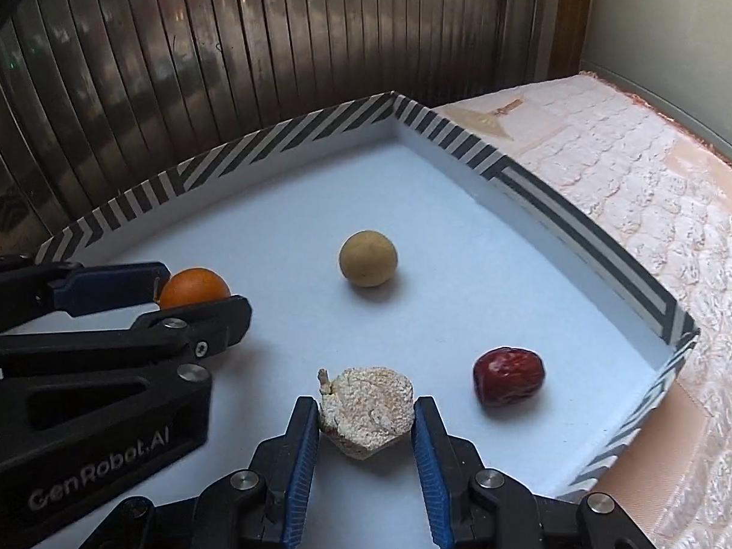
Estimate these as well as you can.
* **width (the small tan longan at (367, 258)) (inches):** 1.0
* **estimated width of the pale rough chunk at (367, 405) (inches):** 1.2
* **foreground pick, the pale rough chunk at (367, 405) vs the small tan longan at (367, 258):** pale rough chunk
